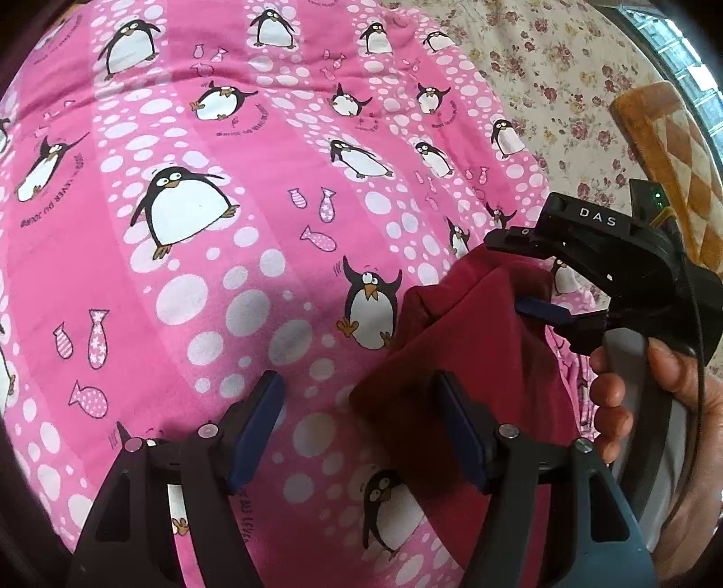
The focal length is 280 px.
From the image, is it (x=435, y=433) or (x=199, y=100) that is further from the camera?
(x=199, y=100)

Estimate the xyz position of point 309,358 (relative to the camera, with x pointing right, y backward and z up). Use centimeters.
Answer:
(-2.4, -12.3, -2.5)

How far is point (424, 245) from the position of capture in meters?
0.204

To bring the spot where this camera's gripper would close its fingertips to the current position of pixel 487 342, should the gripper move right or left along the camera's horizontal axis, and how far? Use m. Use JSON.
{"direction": "right", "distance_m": 0.072}

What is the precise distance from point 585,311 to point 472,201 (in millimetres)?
210

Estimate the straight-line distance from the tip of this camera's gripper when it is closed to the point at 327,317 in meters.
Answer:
0.033

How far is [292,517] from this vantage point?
91 mm

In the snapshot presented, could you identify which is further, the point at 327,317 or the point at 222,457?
the point at 327,317

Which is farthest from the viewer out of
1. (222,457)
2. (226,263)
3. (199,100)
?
(199,100)

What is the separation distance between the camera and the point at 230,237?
11.4 cm

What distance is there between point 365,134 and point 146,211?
0.212m

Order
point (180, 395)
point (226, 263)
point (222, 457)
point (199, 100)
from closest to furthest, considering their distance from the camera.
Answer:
point (222, 457) < point (180, 395) < point (226, 263) < point (199, 100)

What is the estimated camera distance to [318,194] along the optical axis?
0.157 metres

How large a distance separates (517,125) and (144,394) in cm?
46.5

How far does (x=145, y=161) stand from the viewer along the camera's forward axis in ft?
0.332

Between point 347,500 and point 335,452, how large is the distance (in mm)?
26

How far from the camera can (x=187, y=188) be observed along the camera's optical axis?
4.31 inches

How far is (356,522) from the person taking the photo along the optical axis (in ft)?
0.342

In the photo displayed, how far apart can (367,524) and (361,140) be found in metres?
0.284

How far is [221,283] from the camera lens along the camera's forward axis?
0.107 meters

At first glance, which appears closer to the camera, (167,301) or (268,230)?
(167,301)

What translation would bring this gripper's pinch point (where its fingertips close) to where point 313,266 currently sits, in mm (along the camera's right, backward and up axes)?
(-24, -9, 54)

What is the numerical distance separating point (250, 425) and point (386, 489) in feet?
0.281

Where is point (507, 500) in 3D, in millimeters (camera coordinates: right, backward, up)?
(34, -47, -46)

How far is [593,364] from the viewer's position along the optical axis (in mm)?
117

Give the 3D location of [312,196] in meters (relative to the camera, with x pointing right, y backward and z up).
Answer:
(-0.029, -0.154, 0.063)

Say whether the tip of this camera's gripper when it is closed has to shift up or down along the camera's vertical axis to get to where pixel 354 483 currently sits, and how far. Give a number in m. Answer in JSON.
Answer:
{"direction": "down", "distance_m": 0.050}
